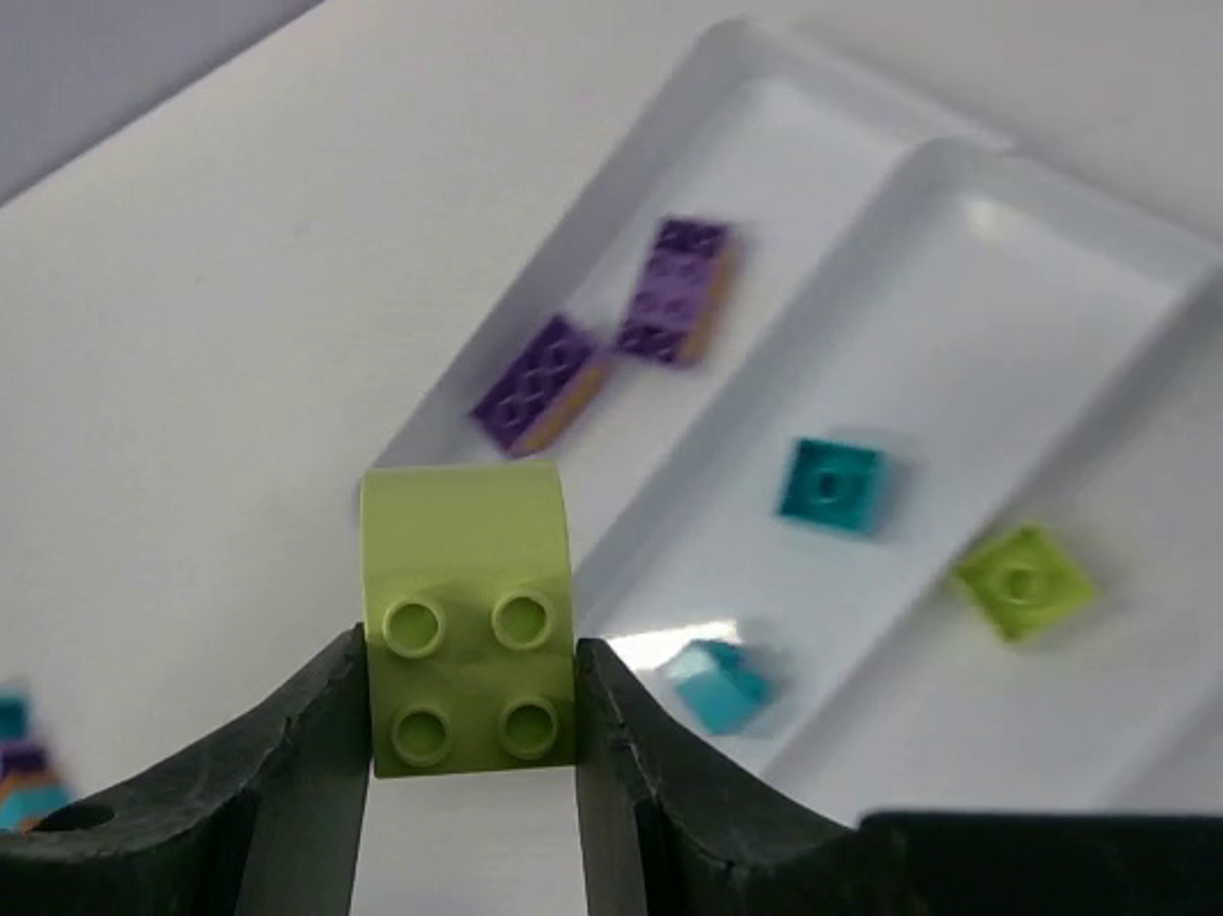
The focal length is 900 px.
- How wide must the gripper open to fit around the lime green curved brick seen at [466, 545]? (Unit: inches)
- approximately 1.2 inches
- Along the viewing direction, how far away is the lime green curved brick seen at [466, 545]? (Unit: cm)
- approximately 13.3 centimetres
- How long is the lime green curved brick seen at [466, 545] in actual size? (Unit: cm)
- approximately 4.6 centimetres
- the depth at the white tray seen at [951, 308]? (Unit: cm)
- approximately 33.5 centimetres
